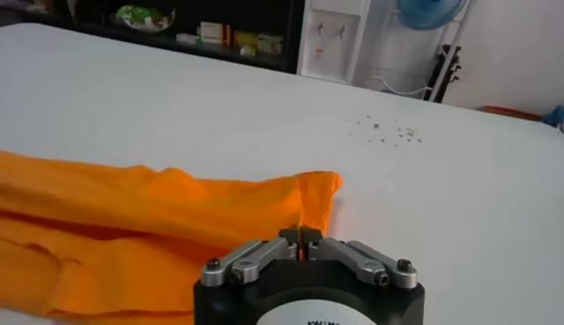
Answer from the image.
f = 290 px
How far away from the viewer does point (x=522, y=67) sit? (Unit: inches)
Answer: 64.6 inches
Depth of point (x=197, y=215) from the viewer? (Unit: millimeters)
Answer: 272 millimeters
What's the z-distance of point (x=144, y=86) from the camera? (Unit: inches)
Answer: 20.1 inches
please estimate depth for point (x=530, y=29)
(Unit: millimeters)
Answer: 1530 millimeters
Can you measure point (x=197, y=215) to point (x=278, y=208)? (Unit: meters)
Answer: 0.077 meters
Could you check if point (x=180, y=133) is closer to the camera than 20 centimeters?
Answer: No
